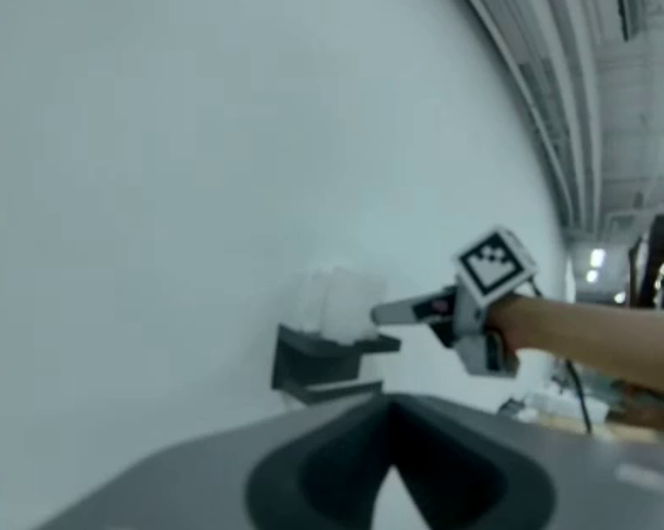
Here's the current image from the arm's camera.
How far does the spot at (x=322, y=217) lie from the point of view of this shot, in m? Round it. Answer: Looking through the camera, the spot at (x=322, y=217) is about 0.40 metres away.
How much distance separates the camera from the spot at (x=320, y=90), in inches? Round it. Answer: Seen from the camera, the spot at (x=320, y=90) lies at a depth of 15 inches.
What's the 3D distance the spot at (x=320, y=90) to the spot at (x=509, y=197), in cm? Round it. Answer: Measured point to point, the spot at (x=320, y=90) and the spot at (x=509, y=197) are 103 centimetres apart.
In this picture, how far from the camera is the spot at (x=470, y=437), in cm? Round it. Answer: The camera is separated from the spot at (x=470, y=437) by 6 centimetres.
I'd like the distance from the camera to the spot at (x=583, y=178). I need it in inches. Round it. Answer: Along the camera's viewing axis, the spot at (x=583, y=178) is 62 inches out.
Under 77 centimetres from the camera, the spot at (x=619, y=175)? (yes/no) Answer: No.
